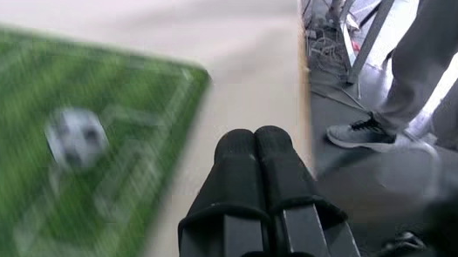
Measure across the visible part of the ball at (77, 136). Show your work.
Physical span ≈ 2.3 cm
Opposite edges: (50, 148), (102, 127)
Span in the image = √((102 - 50)² + (148 - 127)²) = 56 px
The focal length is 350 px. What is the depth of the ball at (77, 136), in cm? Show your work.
Distance = focal length × physical span / span in the image = 350 × 2.3 / 56 = 14.4 cm
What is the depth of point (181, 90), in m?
0.194
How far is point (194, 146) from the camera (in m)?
0.160
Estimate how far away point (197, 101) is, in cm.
18.8
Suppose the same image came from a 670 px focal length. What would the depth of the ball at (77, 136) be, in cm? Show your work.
Distance = focal length × physical span / span in the image = 670 × 2.3 / 56 = 27.5 cm
